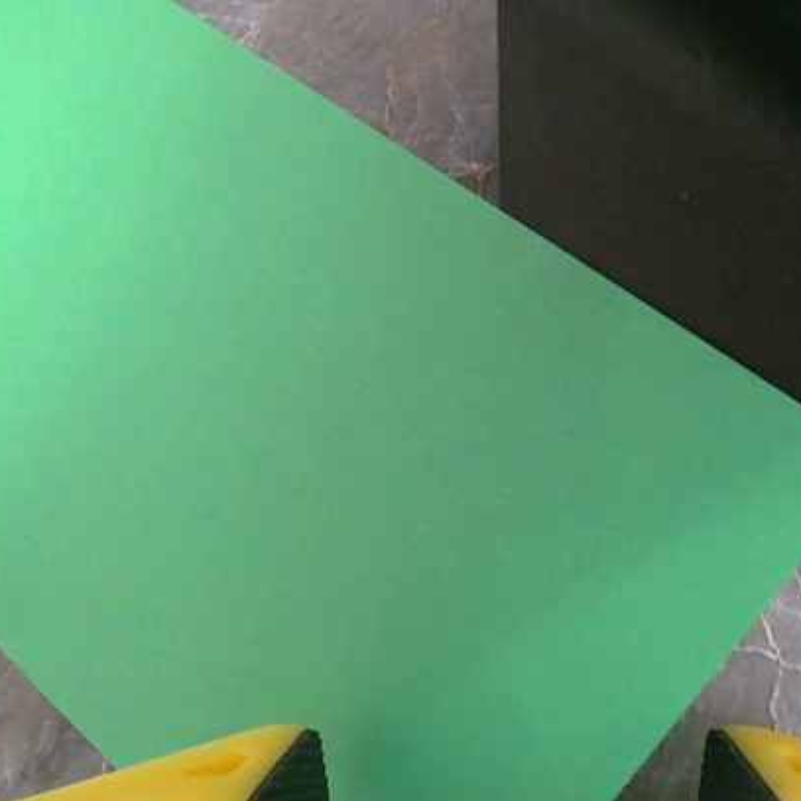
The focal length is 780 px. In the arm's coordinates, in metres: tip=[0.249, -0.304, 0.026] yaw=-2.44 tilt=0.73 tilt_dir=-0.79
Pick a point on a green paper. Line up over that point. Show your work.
Green paper: at (264, 433)
Spot straight below the gripper: (511, 760)
Offset right in the image ~ -0.028 m
Offset up in the image ~ 0.040 m
Image right, in the arm's axes = (cos(yaw), sin(yaw)) = (cos(-2.44), sin(-2.44)) = (-0.764, -0.645)
Image up, in the arm's axes = (-sin(yaw), cos(yaw)) = (0.645, -0.764)
Move = offset right * image right + offset up * image up = -0.028 * (-0.764, -0.645) + 0.040 * (0.645, -0.764) = (0.047, -0.013) m
Goal = tip + move = (0.249, -0.304) + (0.047, -0.013) = (0.296, -0.317) m
Distance to move = sqrt(0.047**2 + (-0.013)**2) = 0.049 m
Lined up to begin with (within 0.02 m)? 0.049 >= 0.02, so no
